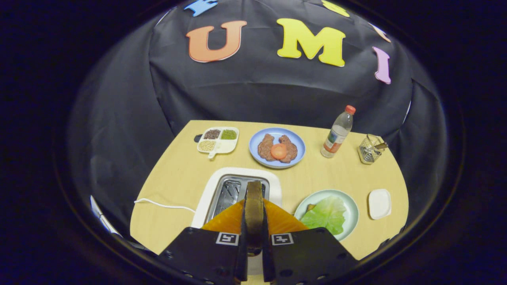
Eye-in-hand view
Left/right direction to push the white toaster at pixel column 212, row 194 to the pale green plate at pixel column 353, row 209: right.
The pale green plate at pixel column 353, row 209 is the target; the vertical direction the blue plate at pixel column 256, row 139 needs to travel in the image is down.
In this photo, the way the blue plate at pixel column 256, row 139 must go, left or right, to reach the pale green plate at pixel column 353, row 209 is right.
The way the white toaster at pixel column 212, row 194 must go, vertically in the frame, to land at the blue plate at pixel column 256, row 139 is up.
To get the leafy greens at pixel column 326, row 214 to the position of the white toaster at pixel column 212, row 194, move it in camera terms 9.5 inches to the left, 4.6 inches up and 2.6 inches back.
